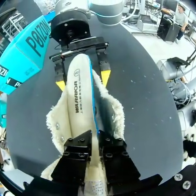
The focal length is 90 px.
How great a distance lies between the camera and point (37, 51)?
0.757 feet

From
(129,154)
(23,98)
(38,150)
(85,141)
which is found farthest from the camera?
(23,98)

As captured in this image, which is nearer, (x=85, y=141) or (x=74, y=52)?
(x=85, y=141)

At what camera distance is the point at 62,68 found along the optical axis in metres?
0.17

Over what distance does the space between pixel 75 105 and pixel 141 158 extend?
181mm

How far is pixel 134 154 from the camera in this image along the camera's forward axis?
0.473 ft

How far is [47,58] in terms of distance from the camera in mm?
276

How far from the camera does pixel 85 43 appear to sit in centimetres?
14.8

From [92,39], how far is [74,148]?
0.609 ft

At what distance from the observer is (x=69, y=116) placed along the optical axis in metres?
0.13

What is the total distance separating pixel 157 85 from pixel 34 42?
0.43 meters

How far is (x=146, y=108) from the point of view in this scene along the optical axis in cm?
17.1

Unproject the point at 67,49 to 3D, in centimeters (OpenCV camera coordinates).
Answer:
(-6.7, -10.7, 16.0)

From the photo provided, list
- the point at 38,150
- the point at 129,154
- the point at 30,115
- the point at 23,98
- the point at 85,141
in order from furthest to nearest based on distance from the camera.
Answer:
the point at 23,98, the point at 30,115, the point at 38,150, the point at 129,154, the point at 85,141

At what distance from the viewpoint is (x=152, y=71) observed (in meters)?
0.20

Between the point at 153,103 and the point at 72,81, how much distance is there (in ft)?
0.59

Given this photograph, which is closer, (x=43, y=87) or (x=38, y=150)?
(x=38, y=150)

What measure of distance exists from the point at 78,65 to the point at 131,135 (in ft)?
0.56

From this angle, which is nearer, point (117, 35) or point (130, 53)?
point (130, 53)

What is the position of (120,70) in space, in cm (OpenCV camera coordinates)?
(5.9, -7.2, 20.9)

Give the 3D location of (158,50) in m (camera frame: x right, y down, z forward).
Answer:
(1.109, -0.866, 1.091)

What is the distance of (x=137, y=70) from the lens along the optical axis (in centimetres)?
20.3

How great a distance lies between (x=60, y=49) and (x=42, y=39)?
129mm
